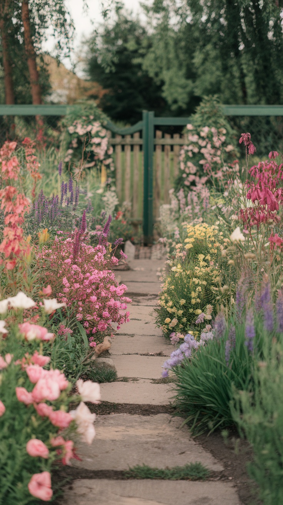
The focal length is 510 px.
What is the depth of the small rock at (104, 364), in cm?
339.3
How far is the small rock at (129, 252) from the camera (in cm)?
792.6
